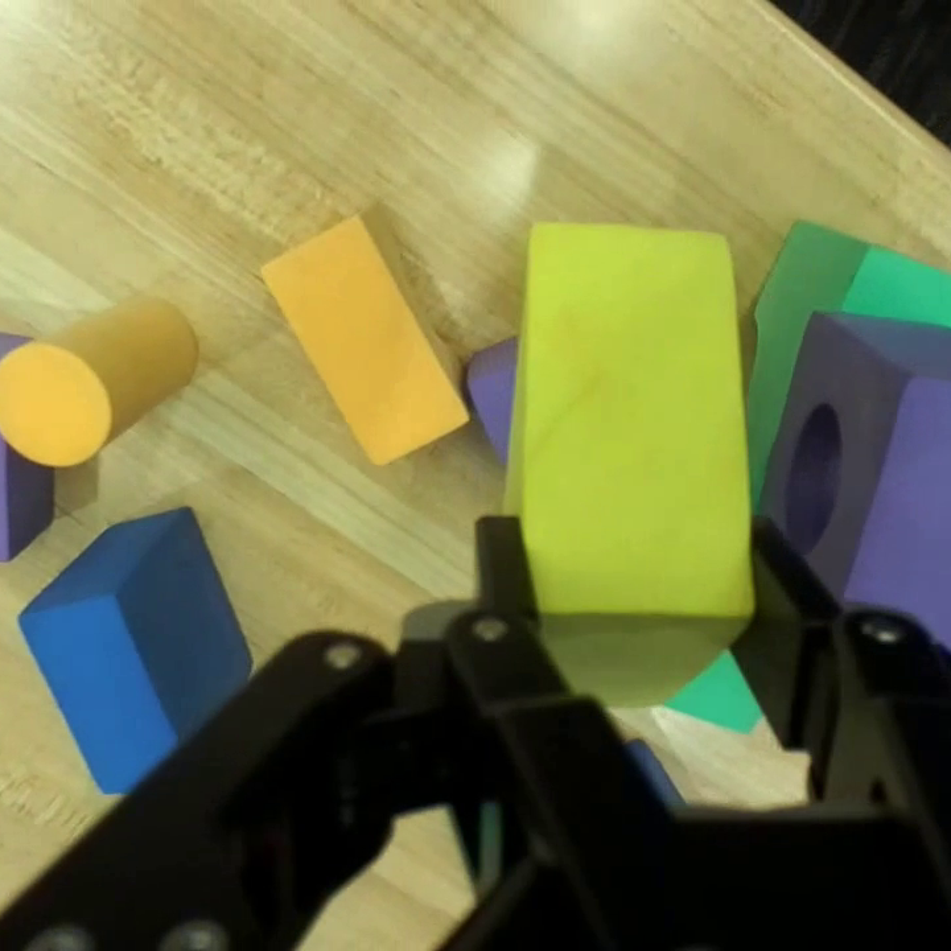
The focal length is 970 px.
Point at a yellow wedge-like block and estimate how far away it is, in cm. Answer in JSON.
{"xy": [626, 473], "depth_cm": 15.8}
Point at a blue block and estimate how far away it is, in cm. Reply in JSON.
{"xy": [132, 632], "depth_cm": 31.8}
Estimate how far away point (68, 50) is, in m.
0.328
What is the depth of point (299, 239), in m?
0.344
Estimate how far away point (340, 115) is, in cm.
32.8
